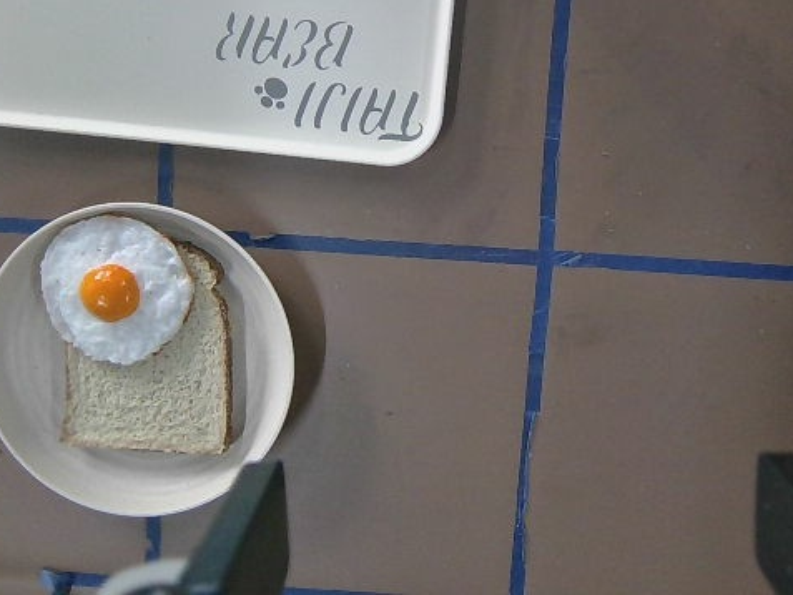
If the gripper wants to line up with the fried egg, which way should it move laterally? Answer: left
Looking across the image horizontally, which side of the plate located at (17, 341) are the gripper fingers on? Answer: right
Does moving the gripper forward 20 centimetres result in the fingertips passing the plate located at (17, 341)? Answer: no
